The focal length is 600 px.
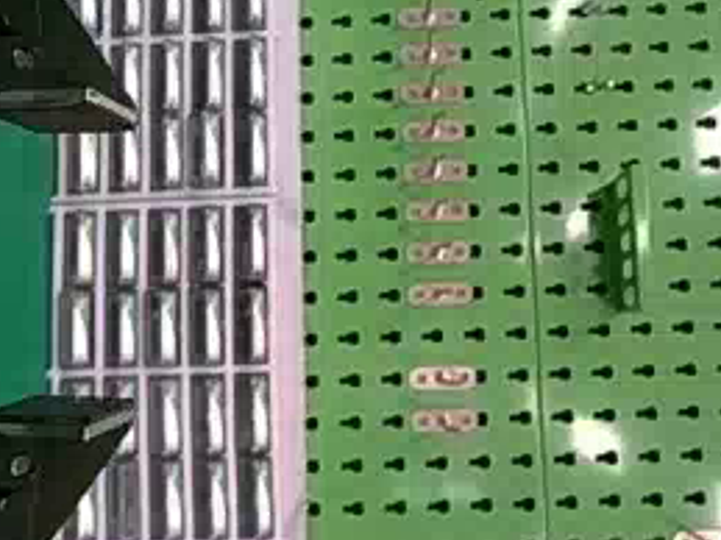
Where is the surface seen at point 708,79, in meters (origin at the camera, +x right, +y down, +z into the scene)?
(0.431, -0.237, 0.715)

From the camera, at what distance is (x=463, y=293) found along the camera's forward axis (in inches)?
28.10

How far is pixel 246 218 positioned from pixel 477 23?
0.397 meters

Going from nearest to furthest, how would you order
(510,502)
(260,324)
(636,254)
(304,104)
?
(260,324) < (636,254) < (510,502) < (304,104)

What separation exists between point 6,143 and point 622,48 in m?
0.690

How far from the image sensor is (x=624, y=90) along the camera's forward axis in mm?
734

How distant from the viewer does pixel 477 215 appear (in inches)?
28.95

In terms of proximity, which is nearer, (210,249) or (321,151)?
(210,249)

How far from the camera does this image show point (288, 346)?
633 mm

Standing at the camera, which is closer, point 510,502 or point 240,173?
point 240,173

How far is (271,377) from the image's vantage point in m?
0.573

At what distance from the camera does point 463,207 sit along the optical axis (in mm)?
724

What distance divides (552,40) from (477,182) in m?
0.205

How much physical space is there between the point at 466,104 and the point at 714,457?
512 mm

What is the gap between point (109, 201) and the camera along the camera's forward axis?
1.961 ft

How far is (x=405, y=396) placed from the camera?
2.331ft

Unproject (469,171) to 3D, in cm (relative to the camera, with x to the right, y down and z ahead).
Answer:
(13.6, -12.3, 74.2)

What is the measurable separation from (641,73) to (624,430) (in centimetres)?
43.4

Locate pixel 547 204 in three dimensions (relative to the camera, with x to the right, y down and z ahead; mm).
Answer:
(226, -79, 717)

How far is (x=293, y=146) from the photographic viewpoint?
2.267 feet

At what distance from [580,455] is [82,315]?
55.8cm

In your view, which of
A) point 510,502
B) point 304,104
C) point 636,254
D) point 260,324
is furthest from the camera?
point 304,104
